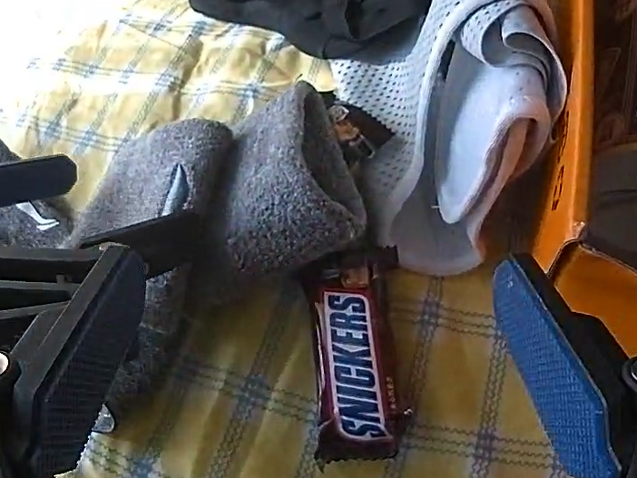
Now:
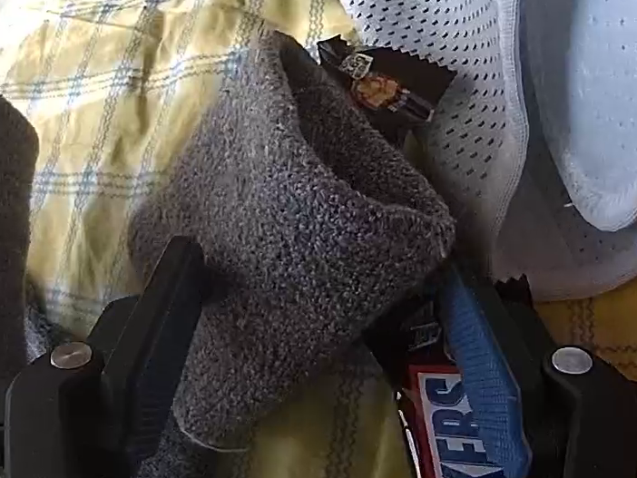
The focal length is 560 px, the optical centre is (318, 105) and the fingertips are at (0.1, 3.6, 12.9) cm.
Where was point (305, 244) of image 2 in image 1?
[283, 206]
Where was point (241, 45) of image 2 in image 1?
[257, 81]
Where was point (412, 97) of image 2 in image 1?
[364, 140]
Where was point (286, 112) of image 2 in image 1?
[297, 135]
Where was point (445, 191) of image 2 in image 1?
[368, 197]
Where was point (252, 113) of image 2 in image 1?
[278, 128]
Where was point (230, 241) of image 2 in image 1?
[241, 194]
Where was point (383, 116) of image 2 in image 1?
[346, 147]
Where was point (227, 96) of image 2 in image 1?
[265, 112]
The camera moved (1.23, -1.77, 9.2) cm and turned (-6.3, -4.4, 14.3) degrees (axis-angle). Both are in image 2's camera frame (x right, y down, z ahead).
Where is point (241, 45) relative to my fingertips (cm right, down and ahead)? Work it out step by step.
Same point in image 1: (257, 81)
Lens distortion: small
Corrected for the turn = (257, 81) rotated by (6.3, 4.4, -14.3) degrees = (288, 30)
Disparity in x = 288 - 241 = 47 px
Pixels from centre = 288 - 318 = -30 px
Depth = (focal length · move right - pixels from centre · move ahead) / disparity = (560 · 1.23 - (-30) · 9.2) / 47 = (688.8 - (-276)) / 47 = 964.8 / 47 = 20.5 cm
Right of the camera = (x - centre x) · depth / focal length = (241 - 318) · 20.5 / 560 = -2.8 cm
Down from the camera = (y - centre y) · depth / focal length = (45 - 105) · 20.5 / 560 = -2.2 cm
Offset = (right, down, depth) - fingertips = (-2.8, -2.2, 20.5) - (0.1, 3.6, 12.9) = (-2.9, -5.8, 7.6) cm
Between the fingers? no
